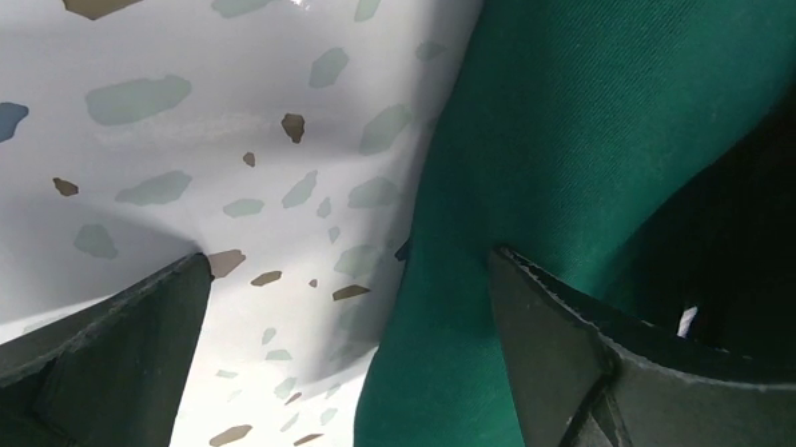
Q1. Estimate the straight-line distance from the gripper tips to the dark green matte fabric drape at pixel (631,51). Report lengths in centimeters.
A1. It measures 8.9 centimeters.

